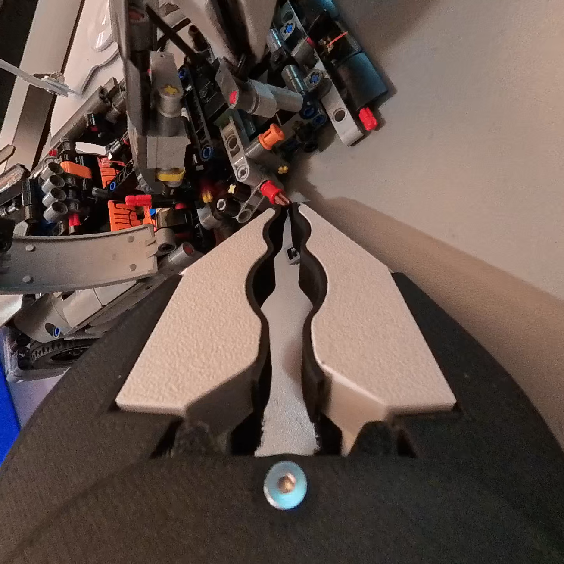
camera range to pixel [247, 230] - 4.4 inches
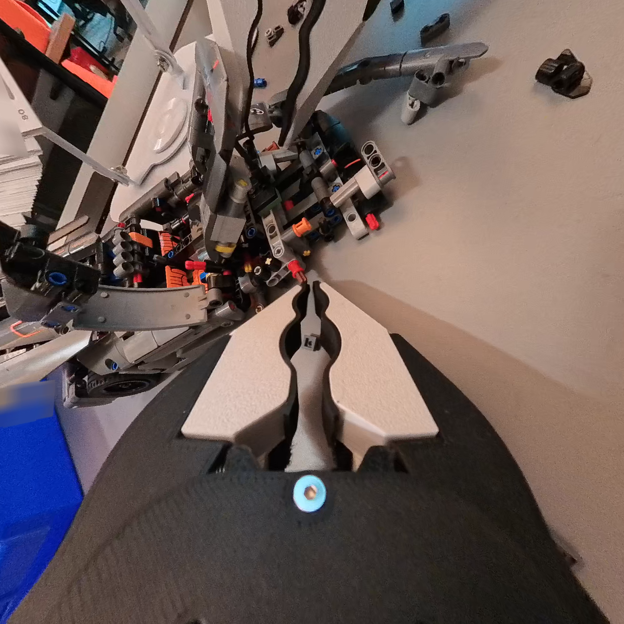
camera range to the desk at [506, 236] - 4.5 inches
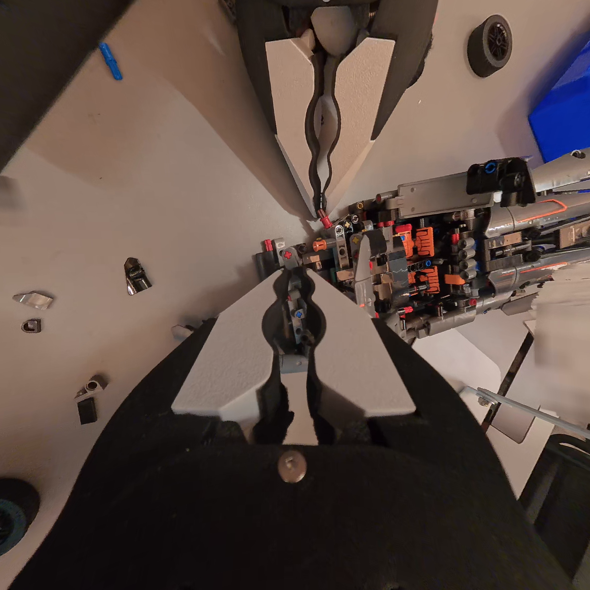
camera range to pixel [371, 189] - 8.6 inches
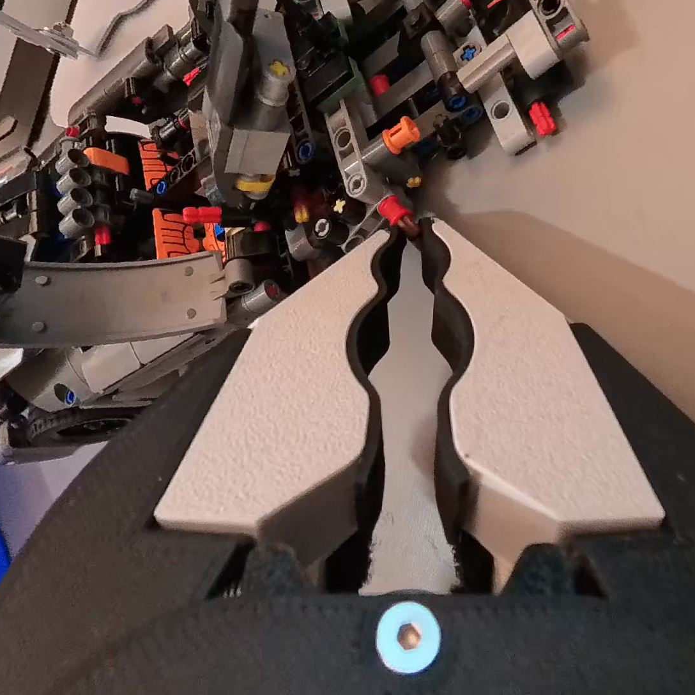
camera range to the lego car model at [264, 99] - 4.7 inches
